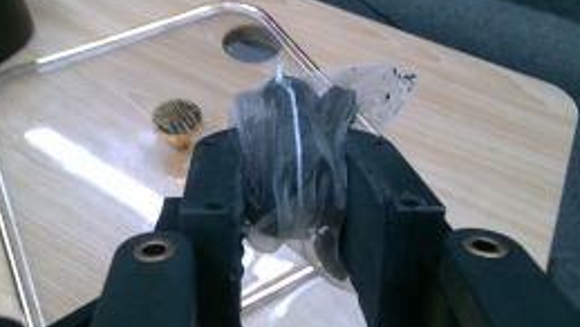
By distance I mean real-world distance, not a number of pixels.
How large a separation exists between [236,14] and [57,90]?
0.17m

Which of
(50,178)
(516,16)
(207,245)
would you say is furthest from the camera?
(516,16)

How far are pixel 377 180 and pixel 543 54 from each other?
1572 mm

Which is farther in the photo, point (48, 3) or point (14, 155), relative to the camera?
point (48, 3)

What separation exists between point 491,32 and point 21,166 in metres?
1.48

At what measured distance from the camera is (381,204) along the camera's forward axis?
78mm

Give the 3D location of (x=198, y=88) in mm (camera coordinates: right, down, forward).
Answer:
(-71, -58, 368)

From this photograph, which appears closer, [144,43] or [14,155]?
[14,155]

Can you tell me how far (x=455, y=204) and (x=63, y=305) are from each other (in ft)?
0.81

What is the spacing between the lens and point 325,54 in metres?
0.40

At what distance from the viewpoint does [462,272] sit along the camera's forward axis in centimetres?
6.7

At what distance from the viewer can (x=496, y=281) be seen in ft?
0.21

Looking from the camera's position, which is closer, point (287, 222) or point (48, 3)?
point (287, 222)

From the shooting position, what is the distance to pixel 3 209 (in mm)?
293

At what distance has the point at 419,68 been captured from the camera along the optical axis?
0.40 m

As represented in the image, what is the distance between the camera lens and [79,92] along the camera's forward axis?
35.5 centimetres

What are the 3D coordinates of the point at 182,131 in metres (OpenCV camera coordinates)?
(-0.069, -0.021, 0.306)

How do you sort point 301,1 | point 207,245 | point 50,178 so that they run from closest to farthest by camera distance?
point 207,245 < point 50,178 < point 301,1

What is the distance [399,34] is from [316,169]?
36.4 cm

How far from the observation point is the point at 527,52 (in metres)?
1.45

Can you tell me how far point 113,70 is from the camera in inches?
14.65

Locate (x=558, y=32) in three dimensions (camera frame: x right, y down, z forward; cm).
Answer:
(81.1, -40.0, 152.3)

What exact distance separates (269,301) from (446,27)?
140.1cm
